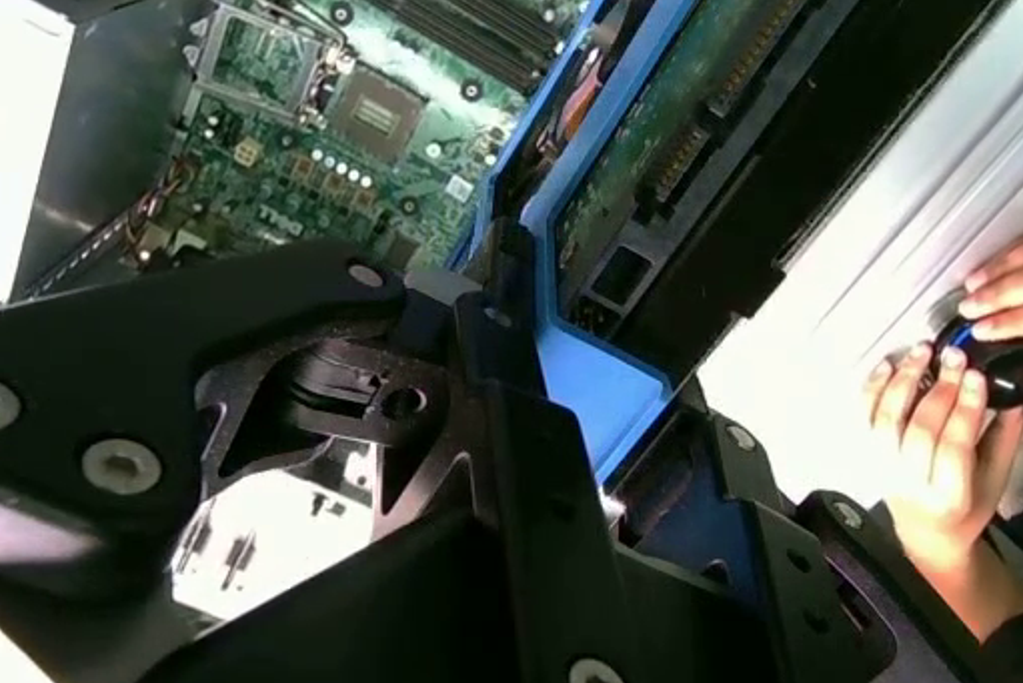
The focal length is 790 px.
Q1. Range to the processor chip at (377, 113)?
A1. Around 422 mm

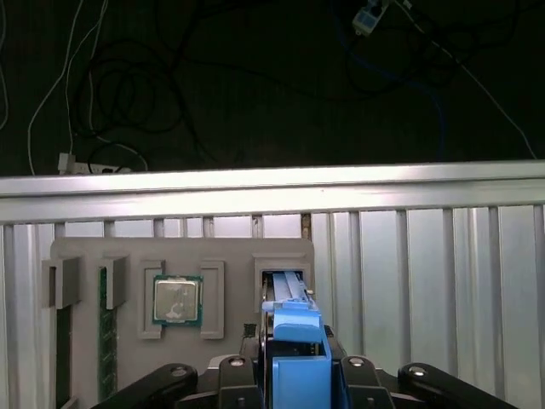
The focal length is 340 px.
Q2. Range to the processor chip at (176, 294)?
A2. Around 252 mm

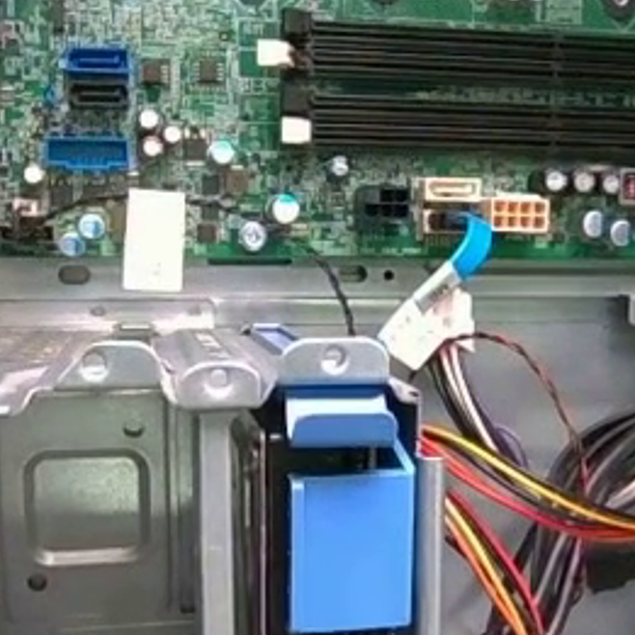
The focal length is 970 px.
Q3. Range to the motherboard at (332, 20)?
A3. Around 279 mm

